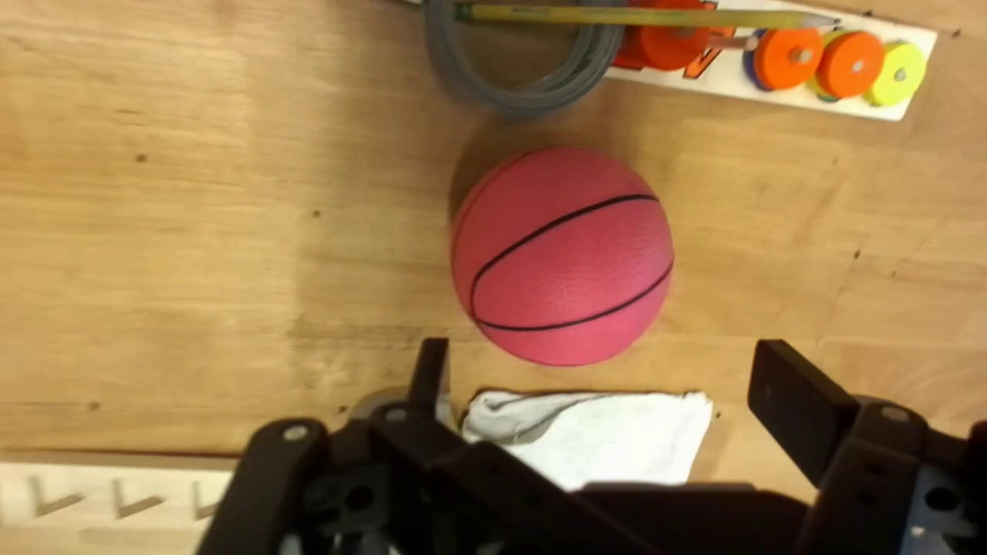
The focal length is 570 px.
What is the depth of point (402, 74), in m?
0.309
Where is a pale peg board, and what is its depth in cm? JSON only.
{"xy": [725, 79], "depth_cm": 33.3}
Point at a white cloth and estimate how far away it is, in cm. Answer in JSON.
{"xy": [587, 436], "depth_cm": 44.3}
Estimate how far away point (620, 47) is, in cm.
30.5
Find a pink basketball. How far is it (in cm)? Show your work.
Location: (560, 226)
Edges: (451, 256), (672, 256)
Apparent span = 672 - 451 = 221 px
Actual span: about 11.0 cm
Distance = focal length * actual span / apparent span = 570 * 11.0 / 221 = 28.4 cm
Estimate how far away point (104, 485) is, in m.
0.379
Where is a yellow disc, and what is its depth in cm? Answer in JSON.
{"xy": [903, 74], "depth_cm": 33.6}
